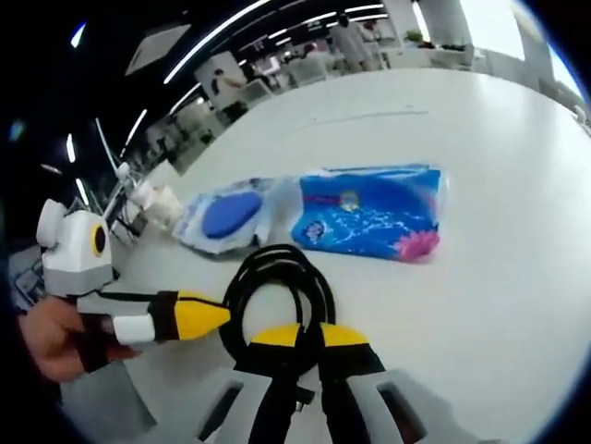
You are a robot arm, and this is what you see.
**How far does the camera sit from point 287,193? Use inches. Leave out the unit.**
9.2

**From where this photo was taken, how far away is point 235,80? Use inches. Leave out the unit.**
84.6

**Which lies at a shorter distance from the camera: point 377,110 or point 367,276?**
point 367,276

